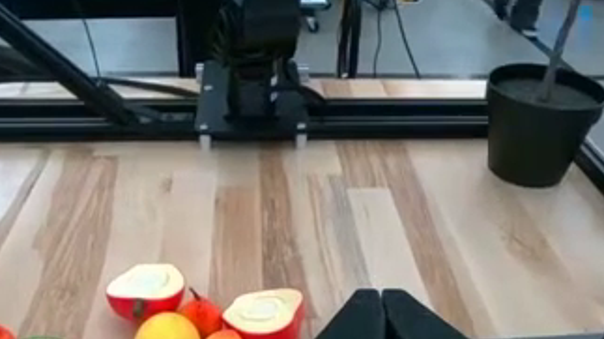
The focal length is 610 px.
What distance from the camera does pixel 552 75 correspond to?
0.61 m

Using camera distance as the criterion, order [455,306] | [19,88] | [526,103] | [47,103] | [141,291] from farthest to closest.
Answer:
[19,88] → [47,103] → [526,103] → [455,306] → [141,291]

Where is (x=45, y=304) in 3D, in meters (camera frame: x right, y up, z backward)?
(-0.195, -0.103, -0.463)

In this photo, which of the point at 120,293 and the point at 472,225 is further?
the point at 472,225

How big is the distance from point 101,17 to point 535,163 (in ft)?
2.51

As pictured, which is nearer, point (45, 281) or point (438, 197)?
point (45, 281)

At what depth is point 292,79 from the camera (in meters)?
0.72

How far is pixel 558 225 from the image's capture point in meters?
0.58

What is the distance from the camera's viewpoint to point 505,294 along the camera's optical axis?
48.9 centimetres

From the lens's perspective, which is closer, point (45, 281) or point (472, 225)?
point (45, 281)

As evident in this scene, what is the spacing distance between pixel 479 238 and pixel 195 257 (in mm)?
259

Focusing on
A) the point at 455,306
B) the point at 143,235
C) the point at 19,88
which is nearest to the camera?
the point at 455,306

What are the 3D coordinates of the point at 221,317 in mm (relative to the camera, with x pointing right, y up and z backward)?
(-57, -106, -430)

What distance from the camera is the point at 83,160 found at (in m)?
0.65

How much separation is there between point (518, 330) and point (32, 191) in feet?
1.52

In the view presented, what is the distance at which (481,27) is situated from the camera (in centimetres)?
407.2

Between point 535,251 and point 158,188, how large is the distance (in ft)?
1.21

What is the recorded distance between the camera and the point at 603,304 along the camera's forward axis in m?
0.48

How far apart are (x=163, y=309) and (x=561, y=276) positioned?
1.094ft

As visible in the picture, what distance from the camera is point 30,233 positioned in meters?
0.54

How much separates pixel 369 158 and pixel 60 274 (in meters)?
0.34

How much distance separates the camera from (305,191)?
24.11 inches

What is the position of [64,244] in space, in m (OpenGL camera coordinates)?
(-0.205, -0.065, -0.528)
